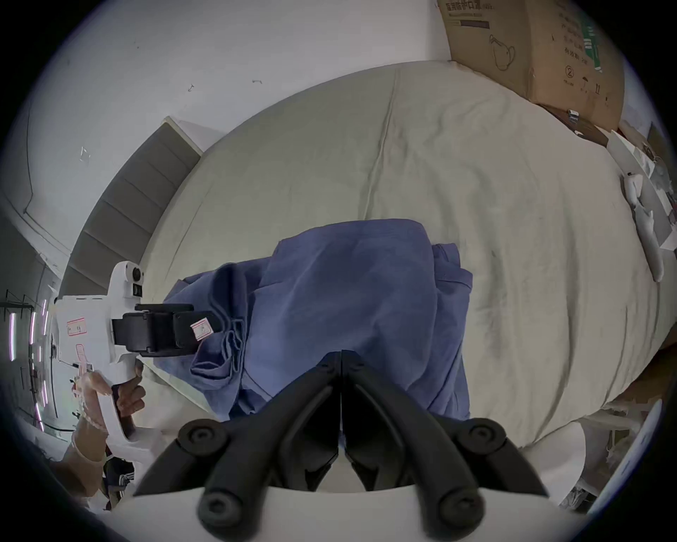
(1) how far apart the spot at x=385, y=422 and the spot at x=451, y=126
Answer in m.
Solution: Close to 0.380m.
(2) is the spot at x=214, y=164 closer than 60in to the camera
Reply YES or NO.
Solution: YES
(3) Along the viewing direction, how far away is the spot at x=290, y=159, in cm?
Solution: Approximately 34.5cm.
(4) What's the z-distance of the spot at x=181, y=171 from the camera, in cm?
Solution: I'd estimate 81.2cm.
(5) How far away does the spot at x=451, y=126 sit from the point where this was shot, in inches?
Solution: Somewhere near 9.3in.
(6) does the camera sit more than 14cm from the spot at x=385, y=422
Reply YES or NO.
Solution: NO
